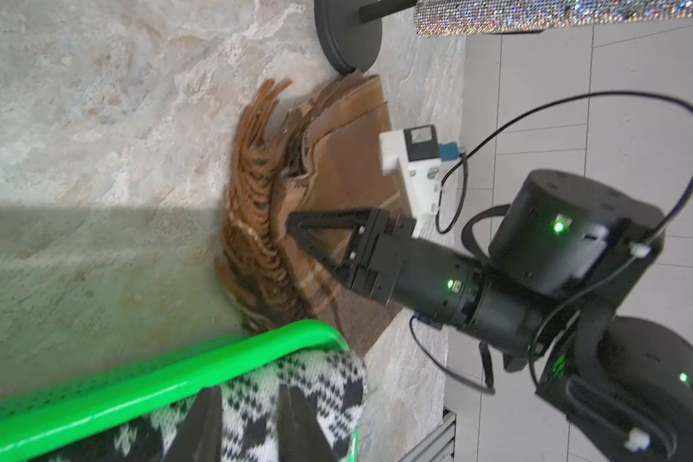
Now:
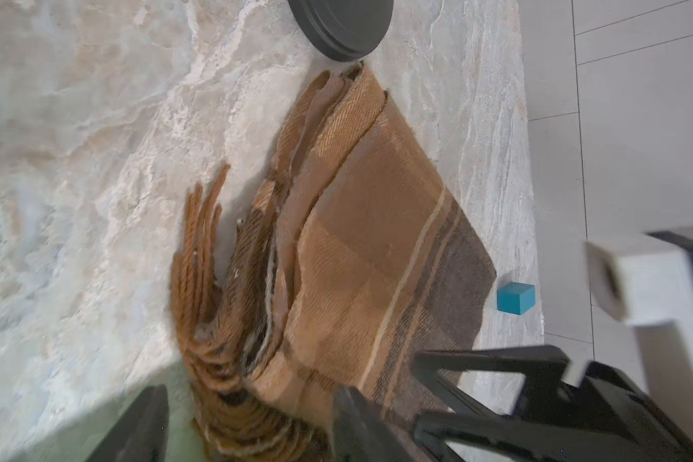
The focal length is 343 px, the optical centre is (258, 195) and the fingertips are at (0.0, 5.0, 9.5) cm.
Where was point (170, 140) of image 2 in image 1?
[226, 64]
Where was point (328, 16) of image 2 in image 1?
[338, 38]
